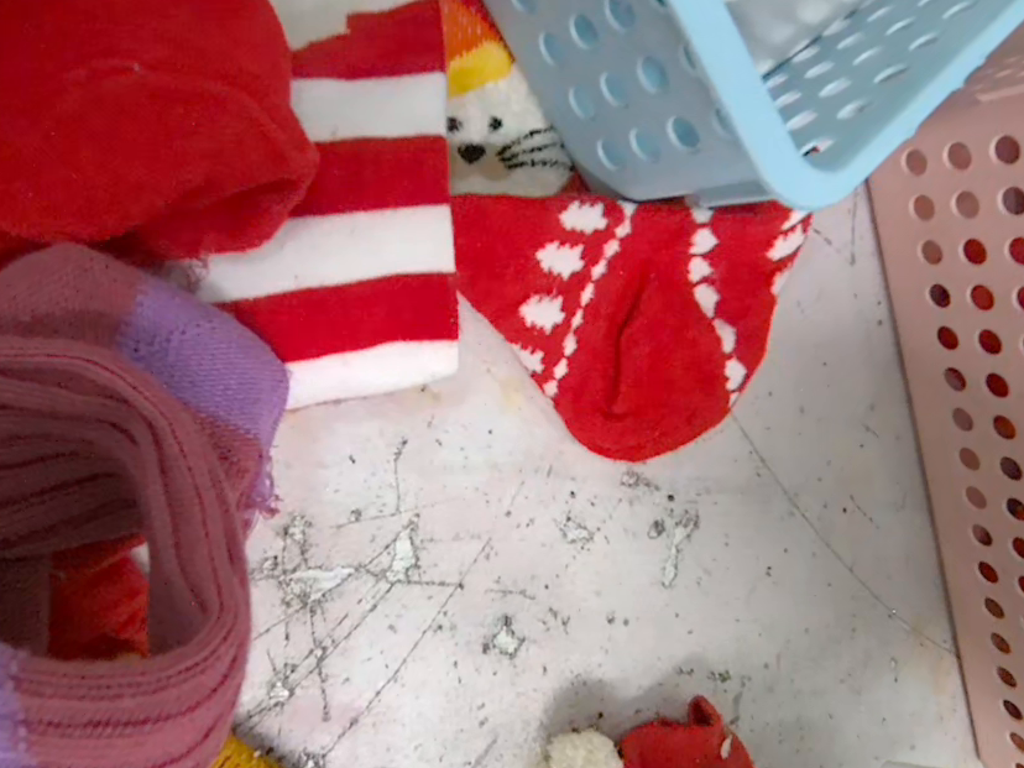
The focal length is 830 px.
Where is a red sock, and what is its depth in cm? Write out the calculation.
Pixel: (628, 292)
Endpoints: (616, 458), (630, 203)
Size in the image = sqrt((630 - 616)^2 + (458 - 203)^2) = 255 px
True size ≈ 7.3 cm
Distance from the camera = focal length * true size / size in the image = 830 * 7.3 / 255 = 23.8 cm
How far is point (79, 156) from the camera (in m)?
0.16
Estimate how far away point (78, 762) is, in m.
0.12
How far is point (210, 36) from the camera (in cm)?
16.7
